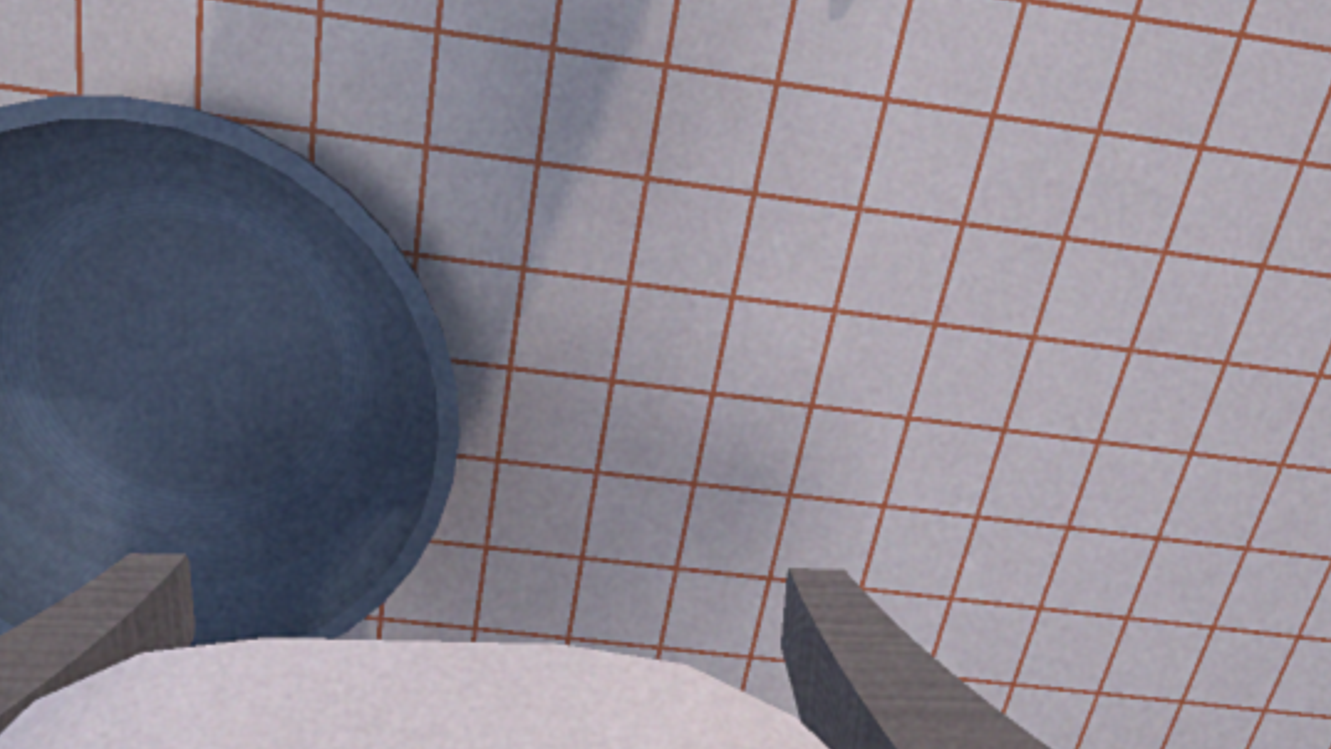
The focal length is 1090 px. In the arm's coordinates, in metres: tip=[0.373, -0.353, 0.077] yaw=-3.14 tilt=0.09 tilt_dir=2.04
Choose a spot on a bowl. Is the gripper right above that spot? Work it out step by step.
Bowl: at (132, 370)
Spot straight below the gripper: (504, 403)
Gap right in the image ≈ -0.061 m
Gap up in the image ≈ 0.007 m
Image right, in the arm's axes = (cos(yaw), sin(yaw)) = (cos(-3.14), sin(-3.14)) = (-1.000, -0.002)
Image up, in the arm's axes = (-sin(yaw), cos(yaw)) = (0.002, -1.000)
Move = gap right · image right + gap up · image up = -0.061 · (-1.000, -0.002) + 0.007 · (0.002, -1.000) = (0.061, -0.007) m
Goal = tip + move = (0.373, -0.353) + (0.061, -0.007) = (0.434, -0.360) m
Distance to move = √(0.061² + (-0.007)²) = 0.061 m
Lined up (within 0.02 m)? 0.061 ≥ 0.02, so no
